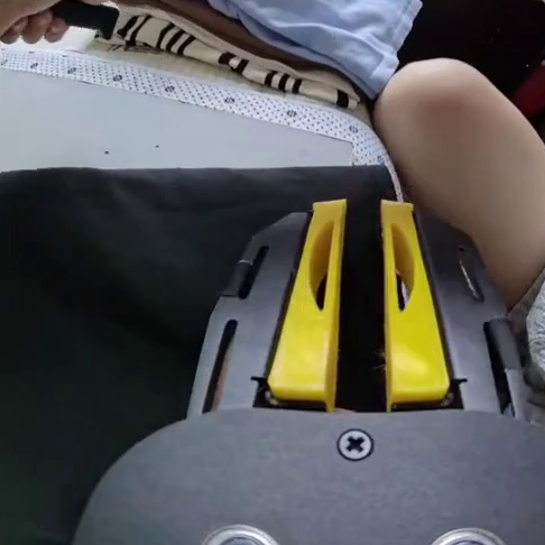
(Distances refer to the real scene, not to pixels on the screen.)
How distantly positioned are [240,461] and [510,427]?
0.05m

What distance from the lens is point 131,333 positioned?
19.9cm

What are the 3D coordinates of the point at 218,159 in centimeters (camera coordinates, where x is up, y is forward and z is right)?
(9.1, 25.5, -4.9)

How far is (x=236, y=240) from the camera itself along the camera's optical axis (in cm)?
22.4

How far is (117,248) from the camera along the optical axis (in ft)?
0.70

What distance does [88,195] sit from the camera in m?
0.23

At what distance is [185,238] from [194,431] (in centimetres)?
17.8

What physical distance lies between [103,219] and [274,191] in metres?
0.13

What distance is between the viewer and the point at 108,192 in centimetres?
22.9

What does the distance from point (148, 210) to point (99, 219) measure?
39mm

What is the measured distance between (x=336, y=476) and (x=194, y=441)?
27mm

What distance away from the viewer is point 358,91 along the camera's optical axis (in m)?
0.33

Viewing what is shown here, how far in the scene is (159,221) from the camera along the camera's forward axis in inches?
8.90

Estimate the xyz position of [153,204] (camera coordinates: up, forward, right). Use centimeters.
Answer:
(4.6, 23.0, -9.1)

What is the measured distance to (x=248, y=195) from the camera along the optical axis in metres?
0.24

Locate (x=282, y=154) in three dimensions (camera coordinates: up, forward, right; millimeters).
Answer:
(104, 268, 6)

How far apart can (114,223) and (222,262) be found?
8.6 cm

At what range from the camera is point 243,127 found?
277 mm
